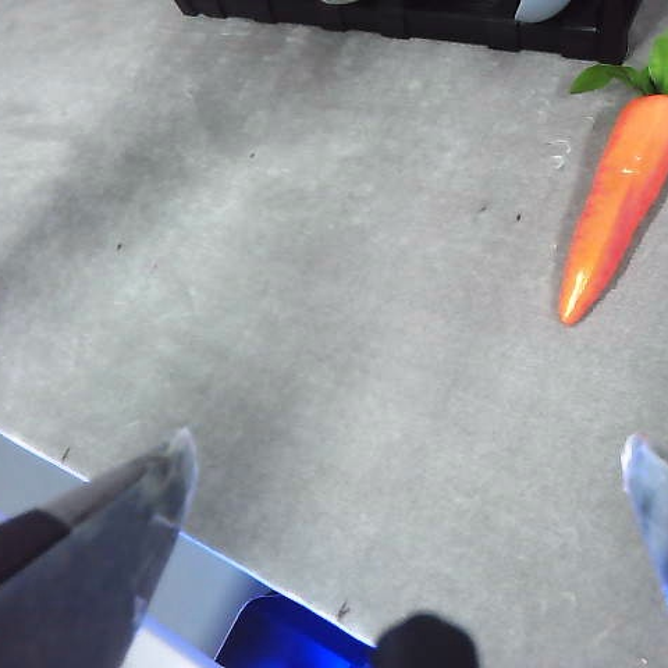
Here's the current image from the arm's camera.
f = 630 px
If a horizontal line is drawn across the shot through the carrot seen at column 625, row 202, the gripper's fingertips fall below it.
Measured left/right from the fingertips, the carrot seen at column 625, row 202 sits 12 cm right.
